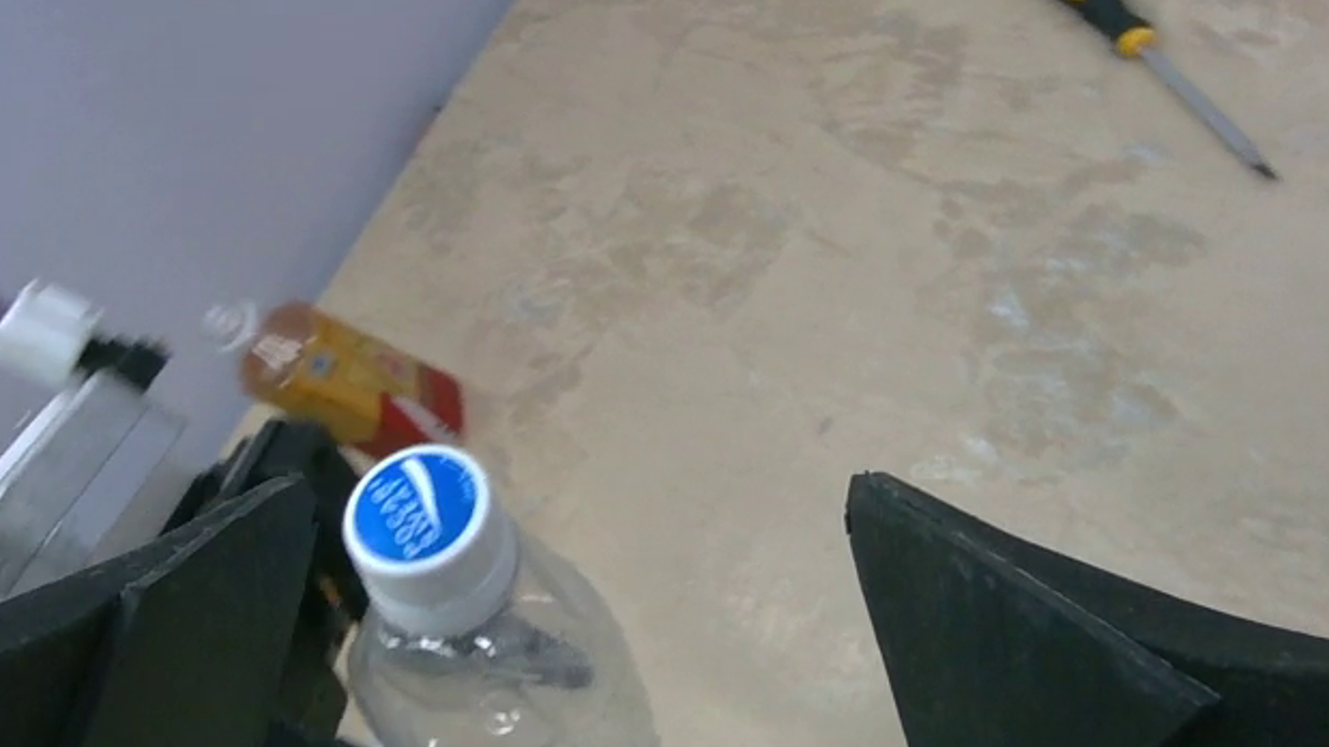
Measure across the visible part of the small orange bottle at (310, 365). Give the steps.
Physical span ≈ 17.9 cm
Opposite edges: (210, 315), (458, 441)
Span in pixels = sqrt((458 - 210)^2 + (441 - 315)^2) = 278 px
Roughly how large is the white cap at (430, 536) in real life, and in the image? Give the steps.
Physical span ≈ 3.7 cm
Opposite edges: (394, 456), (472, 630)
Span in pixels = sqrt((472 - 394)^2 + (630 - 456)^2) = 191 px
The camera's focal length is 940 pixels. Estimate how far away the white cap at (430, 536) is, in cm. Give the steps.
Depth = focal length * physical span / span in pixels = 940 * 3.7 / 191 = 18.2 cm
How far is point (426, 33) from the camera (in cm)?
83.6
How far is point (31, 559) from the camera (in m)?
0.193
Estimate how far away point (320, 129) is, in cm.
79.6
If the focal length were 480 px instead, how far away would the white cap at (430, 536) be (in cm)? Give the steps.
Depth = focal length * physical span / span in pixels = 480 * 3.7 / 191 = 9.3 cm
